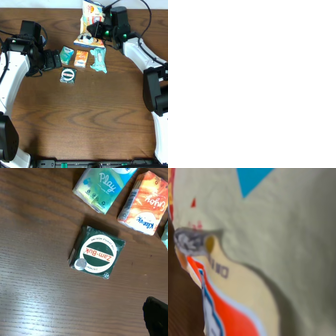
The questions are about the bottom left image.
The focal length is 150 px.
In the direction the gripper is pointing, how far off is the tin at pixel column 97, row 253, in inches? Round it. approximately 5in
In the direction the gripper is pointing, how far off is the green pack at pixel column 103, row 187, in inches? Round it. approximately 5in
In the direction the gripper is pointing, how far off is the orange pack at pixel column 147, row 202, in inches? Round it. approximately 6in
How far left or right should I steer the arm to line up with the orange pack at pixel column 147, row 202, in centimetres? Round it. right: 11cm
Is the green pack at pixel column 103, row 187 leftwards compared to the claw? no
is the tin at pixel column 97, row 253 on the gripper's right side yes
